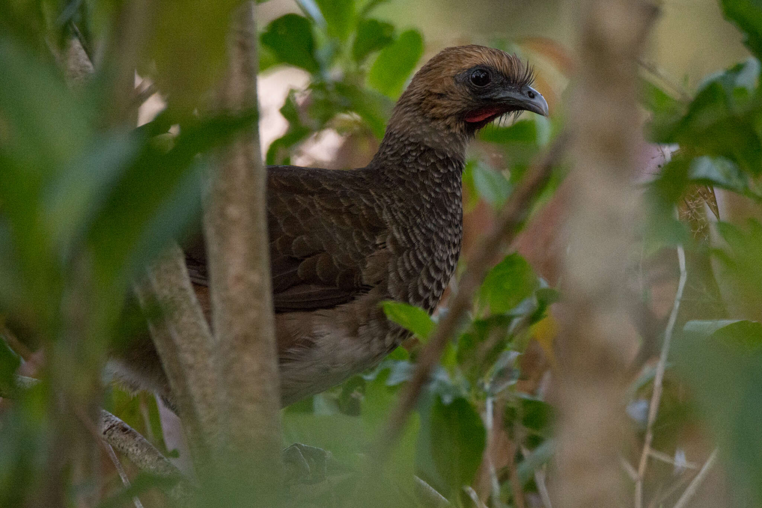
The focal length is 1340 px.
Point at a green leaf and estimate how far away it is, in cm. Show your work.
Location: (155, 198)
Endpoints: (96, 270), (247, 111)
Apparent size = √((247 - 96)² + (270 - 111)²) = 219 px
Physical size ≈ 9.0 cm
Distance from the camera = focal length × physical size / apparent size = 1340 × 9.0 / 219 = 55.1 cm
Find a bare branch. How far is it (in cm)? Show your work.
Location: (184, 349)
Endpoints: (165, 253), (207, 459)
Apparent size = √((207 - 165)² + (459 - 253)²) = 210 px
Physical size ≈ 10.8 cm
Distance from the camera = focal length × physical size / apparent size = 1340 × 10.8 / 210 = 68.9 cm
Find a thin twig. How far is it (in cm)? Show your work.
Location: (468, 289)
Endpoints: (376, 456), (562, 134)
Apparent size = √((562 - 376)² + (456 - 134)²) = 372 px
Physical size ≈ 15.8 cm
Distance from the camera = focal length × physical size / apparent size = 1340 × 15.8 / 372 = 56.9 cm
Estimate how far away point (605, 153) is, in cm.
55.1
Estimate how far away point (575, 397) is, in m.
0.540
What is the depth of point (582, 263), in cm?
54.8
